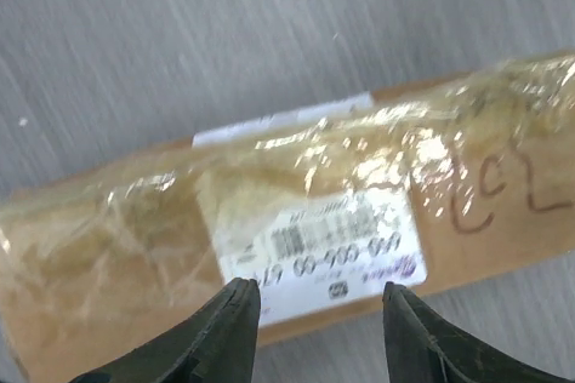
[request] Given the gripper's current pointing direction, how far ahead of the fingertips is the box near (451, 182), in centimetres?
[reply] 4.6
